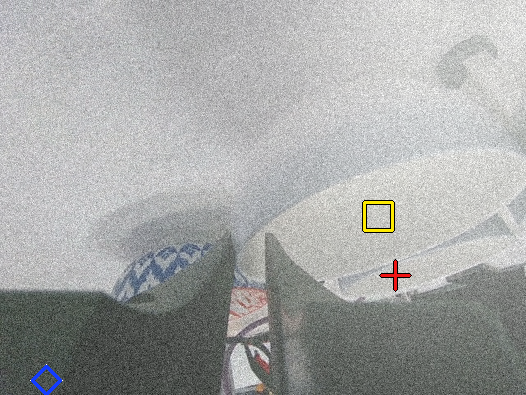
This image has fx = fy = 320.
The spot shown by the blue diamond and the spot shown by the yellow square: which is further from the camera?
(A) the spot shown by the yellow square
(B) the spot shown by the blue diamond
A
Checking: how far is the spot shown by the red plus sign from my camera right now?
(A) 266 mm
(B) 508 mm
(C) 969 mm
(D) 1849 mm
A
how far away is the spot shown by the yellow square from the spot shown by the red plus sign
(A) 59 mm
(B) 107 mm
B
